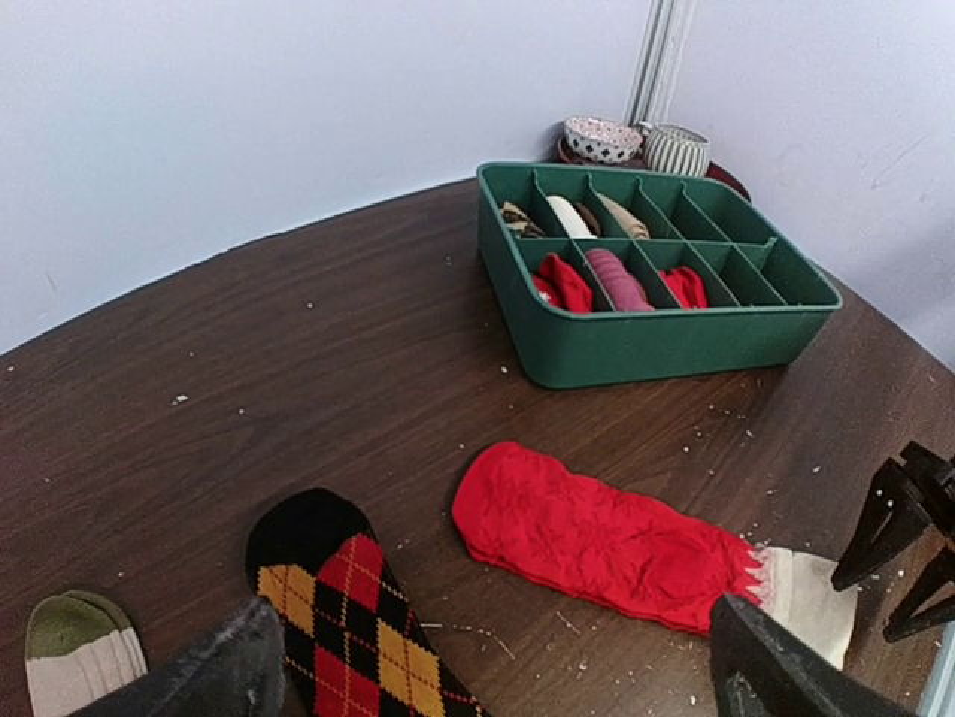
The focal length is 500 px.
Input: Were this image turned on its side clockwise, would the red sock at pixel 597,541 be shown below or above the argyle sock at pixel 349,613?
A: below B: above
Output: A
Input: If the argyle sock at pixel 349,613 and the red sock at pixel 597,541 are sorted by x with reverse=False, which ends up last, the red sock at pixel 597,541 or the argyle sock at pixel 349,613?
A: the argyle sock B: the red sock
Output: B
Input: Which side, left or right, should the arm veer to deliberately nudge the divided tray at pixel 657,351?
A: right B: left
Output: A
